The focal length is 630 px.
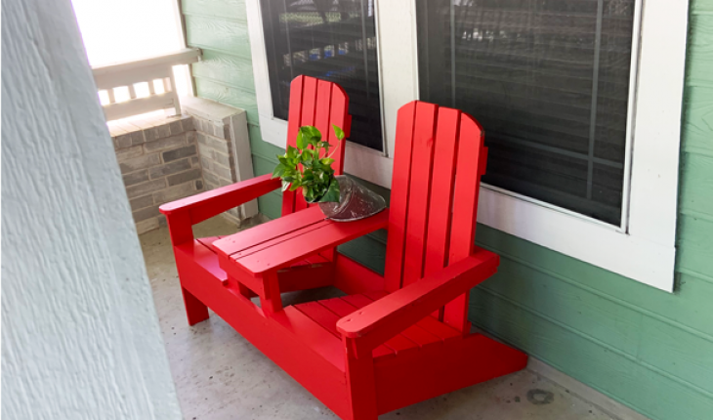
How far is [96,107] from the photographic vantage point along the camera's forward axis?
0.35 metres

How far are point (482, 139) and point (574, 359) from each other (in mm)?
931

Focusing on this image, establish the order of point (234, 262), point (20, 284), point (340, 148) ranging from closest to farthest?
point (20, 284) < point (234, 262) < point (340, 148)

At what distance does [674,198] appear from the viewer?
183 cm

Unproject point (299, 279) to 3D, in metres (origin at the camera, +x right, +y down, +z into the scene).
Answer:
(-0.27, 0.33, 3.00)

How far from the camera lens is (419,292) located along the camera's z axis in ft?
6.64

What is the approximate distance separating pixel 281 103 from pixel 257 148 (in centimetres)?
49

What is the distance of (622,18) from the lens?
180 centimetres

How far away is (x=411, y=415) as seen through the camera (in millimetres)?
2387

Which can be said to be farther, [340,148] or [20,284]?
[340,148]

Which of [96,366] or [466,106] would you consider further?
[466,106]

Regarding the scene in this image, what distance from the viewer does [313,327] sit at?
7.58ft

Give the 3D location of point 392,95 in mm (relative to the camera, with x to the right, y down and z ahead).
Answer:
(153, -492, 2689)

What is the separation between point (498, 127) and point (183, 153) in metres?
2.57

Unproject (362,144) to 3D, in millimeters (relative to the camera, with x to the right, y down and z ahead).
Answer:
(30, -312, 2965)

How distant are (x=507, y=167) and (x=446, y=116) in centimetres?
29

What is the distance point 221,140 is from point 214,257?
120 cm

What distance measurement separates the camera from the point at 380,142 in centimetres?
287

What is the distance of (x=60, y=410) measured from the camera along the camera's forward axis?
1.17 feet

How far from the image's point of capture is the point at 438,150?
7.65ft

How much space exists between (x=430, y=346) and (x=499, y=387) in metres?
0.50

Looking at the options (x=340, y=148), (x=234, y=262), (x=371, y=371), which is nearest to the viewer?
(x=371, y=371)
